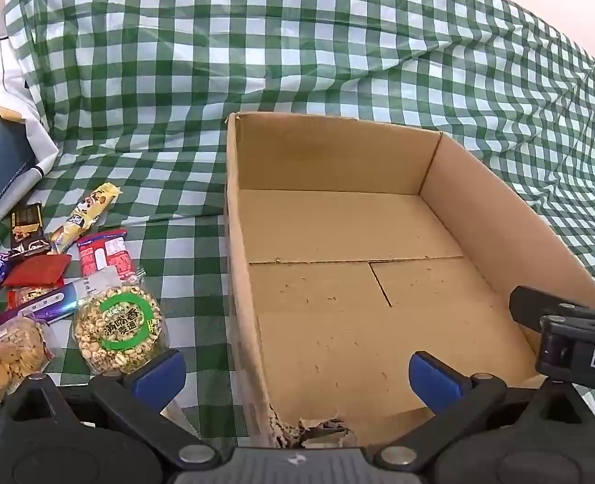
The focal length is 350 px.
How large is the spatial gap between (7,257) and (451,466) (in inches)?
16.96

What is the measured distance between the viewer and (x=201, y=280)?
13.19 inches

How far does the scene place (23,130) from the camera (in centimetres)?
38.9

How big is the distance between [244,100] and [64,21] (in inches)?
14.00

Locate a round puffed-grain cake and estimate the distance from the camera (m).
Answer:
(119, 330), 0.241 m

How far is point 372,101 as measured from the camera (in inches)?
23.14

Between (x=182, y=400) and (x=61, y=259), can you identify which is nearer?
(x=182, y=400)

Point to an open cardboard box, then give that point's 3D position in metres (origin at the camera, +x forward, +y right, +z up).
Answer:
(489, 221), at (0.336, 0.210, 0.026)

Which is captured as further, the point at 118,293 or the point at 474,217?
the point at 474,217

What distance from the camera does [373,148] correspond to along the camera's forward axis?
16.04 inches

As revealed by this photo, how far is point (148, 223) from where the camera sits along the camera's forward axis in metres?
0.39

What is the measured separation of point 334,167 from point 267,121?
103 mm

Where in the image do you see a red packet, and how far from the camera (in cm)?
(105, 254), 32.4 cm

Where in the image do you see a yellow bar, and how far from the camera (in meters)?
(85, 214), 0.345 meters

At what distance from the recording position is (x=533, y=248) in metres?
0.27

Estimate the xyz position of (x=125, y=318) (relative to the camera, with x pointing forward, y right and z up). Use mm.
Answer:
(250, -140, -60)

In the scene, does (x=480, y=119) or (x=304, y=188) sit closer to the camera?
(x=304, y=188)

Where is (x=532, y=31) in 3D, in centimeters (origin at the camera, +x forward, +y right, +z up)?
(58.5, 58.0, 54.3)

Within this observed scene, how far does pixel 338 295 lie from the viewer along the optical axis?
30.8cm

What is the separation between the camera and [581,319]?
0.09 meters

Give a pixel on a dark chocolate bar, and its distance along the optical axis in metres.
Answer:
(27, 230), 0.319 metres

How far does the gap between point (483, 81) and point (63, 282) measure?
816 mm
